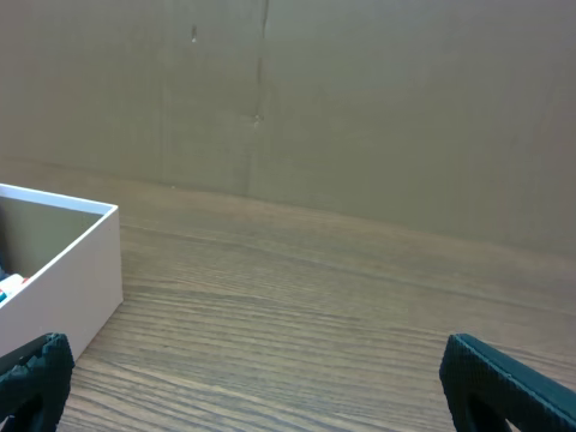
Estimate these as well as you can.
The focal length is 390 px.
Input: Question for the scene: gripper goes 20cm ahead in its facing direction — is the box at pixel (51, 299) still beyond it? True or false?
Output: False.
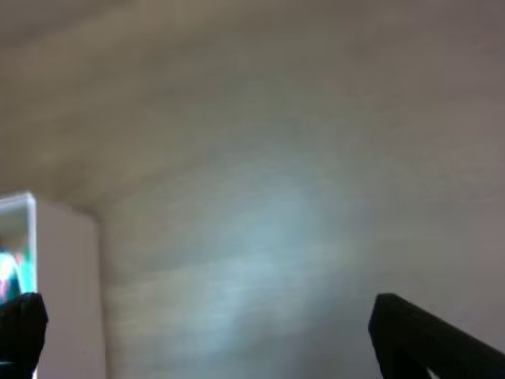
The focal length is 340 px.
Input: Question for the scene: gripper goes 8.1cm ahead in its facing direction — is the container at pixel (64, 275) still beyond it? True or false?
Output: True.
